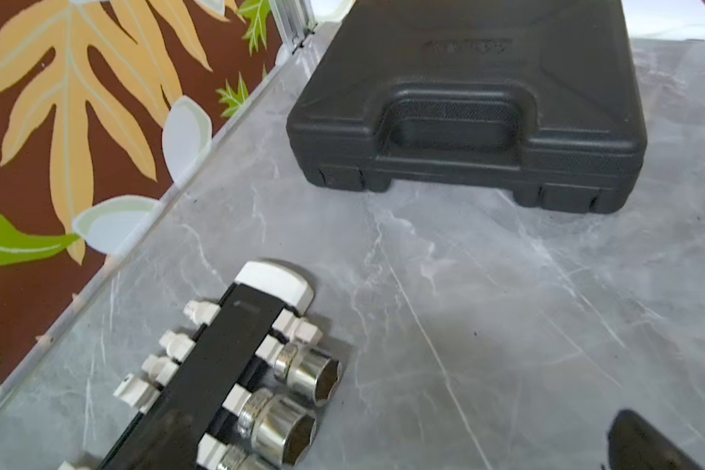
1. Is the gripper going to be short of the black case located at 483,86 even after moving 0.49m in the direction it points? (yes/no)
No
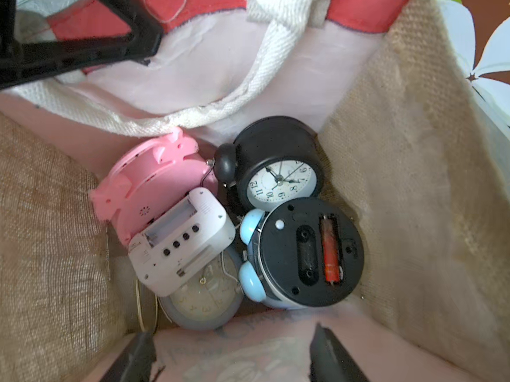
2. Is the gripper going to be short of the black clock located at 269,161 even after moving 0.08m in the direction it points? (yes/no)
Yes
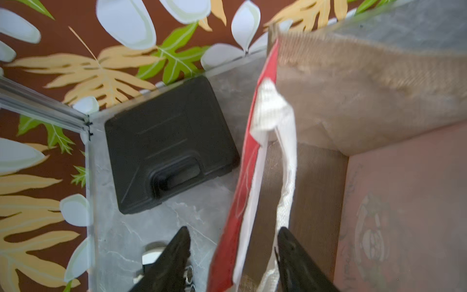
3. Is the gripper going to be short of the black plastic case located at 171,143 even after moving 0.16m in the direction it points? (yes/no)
Yes
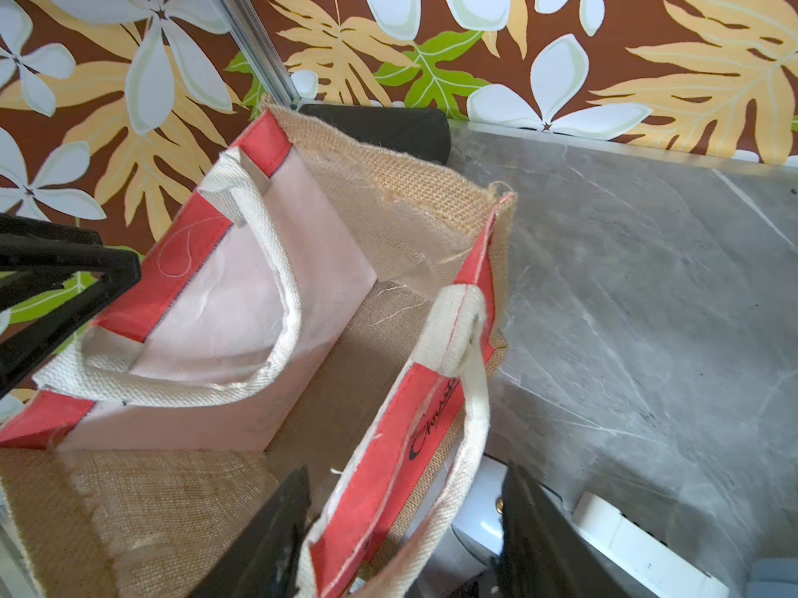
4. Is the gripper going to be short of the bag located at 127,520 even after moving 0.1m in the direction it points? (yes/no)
No
